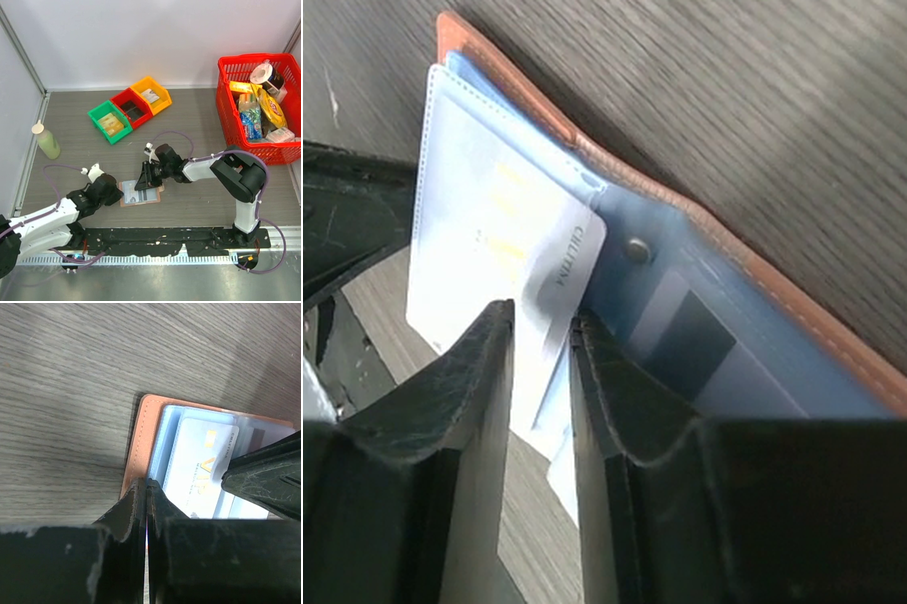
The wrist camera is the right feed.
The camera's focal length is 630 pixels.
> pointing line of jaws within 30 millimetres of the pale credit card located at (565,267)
Yes.
